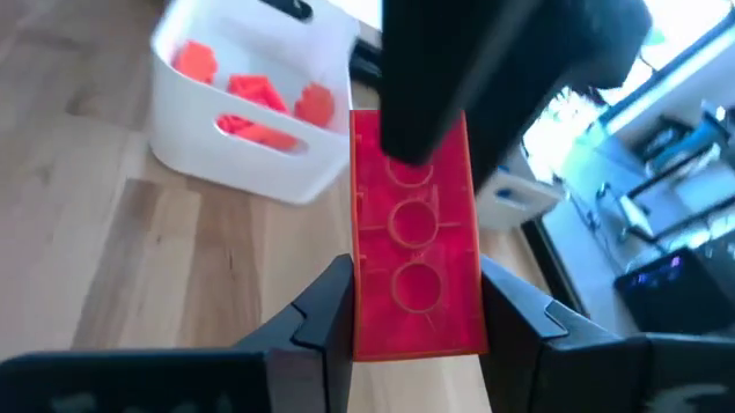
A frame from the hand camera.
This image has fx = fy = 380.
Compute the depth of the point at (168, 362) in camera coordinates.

Close to 3.5 cm.

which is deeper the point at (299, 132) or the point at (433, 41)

The more distant is the point at (299, 132).

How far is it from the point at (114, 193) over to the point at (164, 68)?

It's about 8.1 cm.

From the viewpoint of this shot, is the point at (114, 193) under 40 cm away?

yes

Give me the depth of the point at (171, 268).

Depth: 21.1 cm.

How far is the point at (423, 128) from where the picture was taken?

Its depth is about 8.9 cm.

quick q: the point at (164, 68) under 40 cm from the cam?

yes

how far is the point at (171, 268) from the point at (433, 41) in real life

Close to 19.5 cm.

